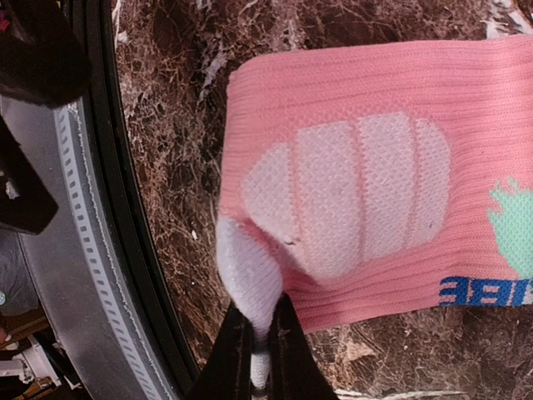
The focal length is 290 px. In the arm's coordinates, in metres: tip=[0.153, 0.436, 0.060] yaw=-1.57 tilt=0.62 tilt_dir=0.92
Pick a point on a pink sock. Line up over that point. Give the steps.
Pink sock: pixel (376, 199)
Going straight down, the gripper lands at: (316, 246)
Error right in the picture ≈ 0.027 m
Error up in the picture ≈ 0.033 m
Picture right, in the arm's axes = (cos(yaw), sin(yaw)) = (cos(-1.57), sin(-1.57)) = (0.001, -1.000)
Picture up, in the arm's axes = (-sin(yaw), cos(yaw)) = (1.000, 0.001)
Move = error right × picture right + error up × picture up = 0.027 × (0.001, -1.000) + 0.033 × (1.000, 0.001) = (0.033, -0.027) m
New position = tip + move = (0.153, 0.436) + (0.033, -0.027) = (0.186, 0.409) m
Length of the move = √(0.033² + (-0.027)²) = 0.043 m
Already lined up (within 0.02 m)? 0.043 ≥ 0.02, so no
